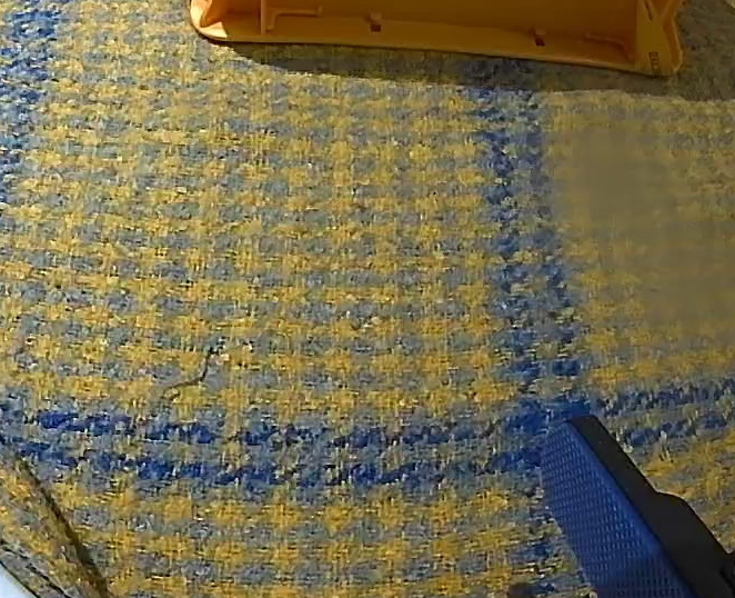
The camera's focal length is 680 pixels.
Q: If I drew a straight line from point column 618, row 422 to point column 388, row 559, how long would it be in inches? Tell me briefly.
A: Around 4.5 inches, point to point.
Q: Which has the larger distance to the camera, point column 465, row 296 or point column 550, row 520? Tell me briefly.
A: Point column 465, row 296 sits farther back.
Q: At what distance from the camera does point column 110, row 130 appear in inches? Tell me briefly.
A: About 12.2 inches.
